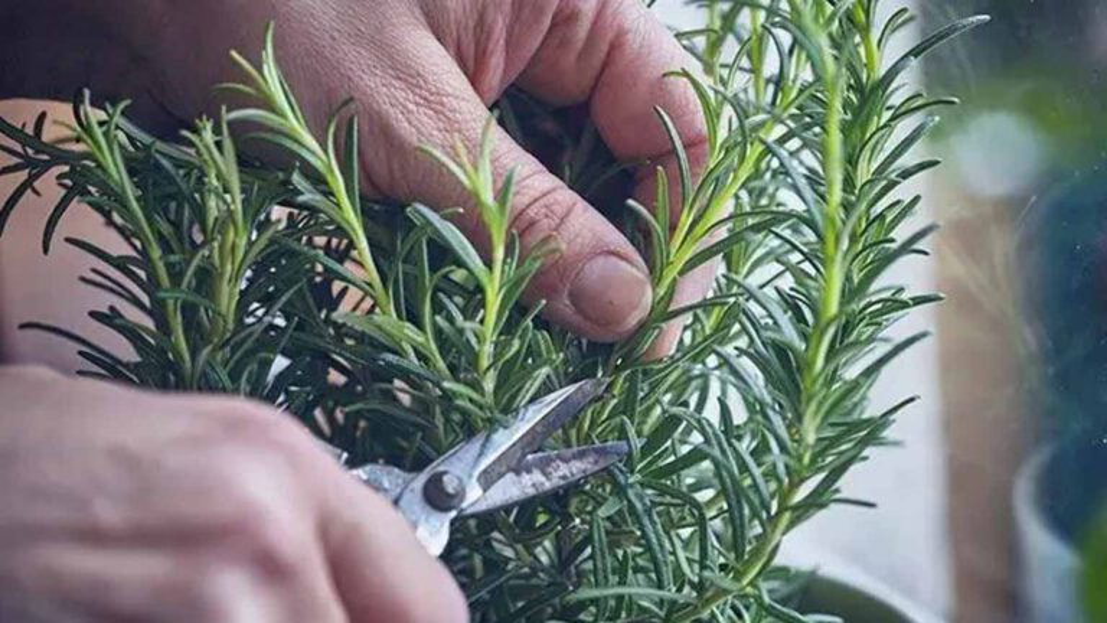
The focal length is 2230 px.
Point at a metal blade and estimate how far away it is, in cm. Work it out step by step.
Position in the image: (548, 475)
Opposite edges: (461, 512), (626, 444)
Span in the image = sqrt((626 - 461)**2 + (512 - 444)**2) = 178 px
Physical span ~ 3.4 cm
Depth = focal length * physical span / span in the image = 2230 * 3.4 / 178 = 42.6 cm
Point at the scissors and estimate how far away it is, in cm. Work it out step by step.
Position in the image: (495, 466)
Opposite edges: (397, 506), (624, 443)
Span in the image = sqrt((624 - 397)**2 + (506 - 443)**2) = 236 px
Physical span ~ 4.4 cm
Depth = focal length * physical span / span in the image = 2230 * 4.4 / 236 = 41.6 cm
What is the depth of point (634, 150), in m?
0.466
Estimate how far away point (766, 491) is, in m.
0.421
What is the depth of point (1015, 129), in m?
0.577
